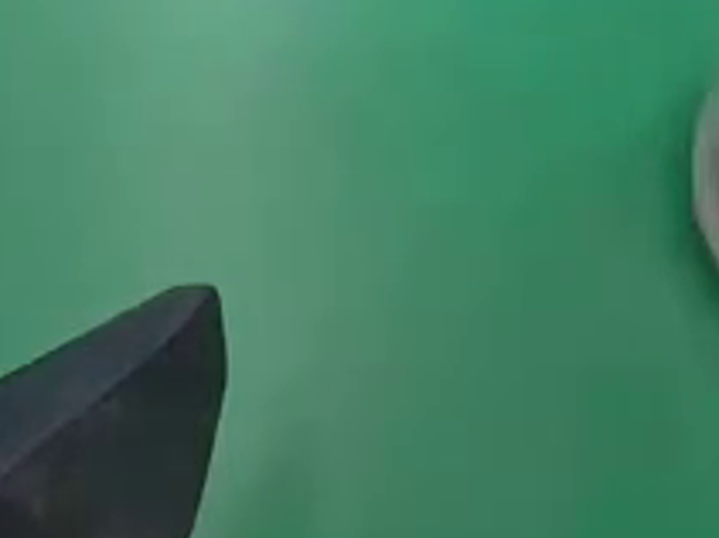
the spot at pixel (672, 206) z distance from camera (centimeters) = 19.1
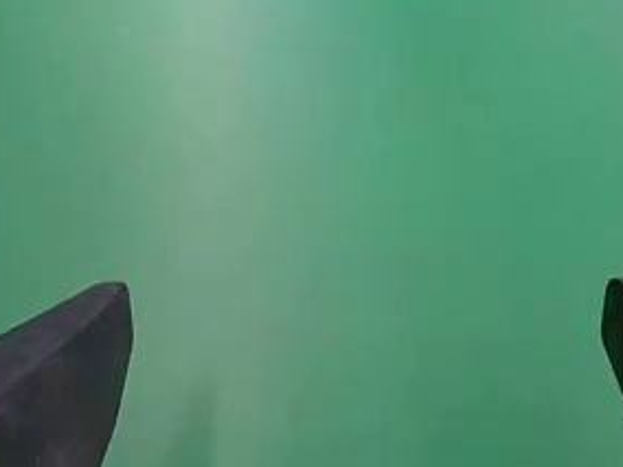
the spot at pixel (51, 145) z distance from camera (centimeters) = 20.1
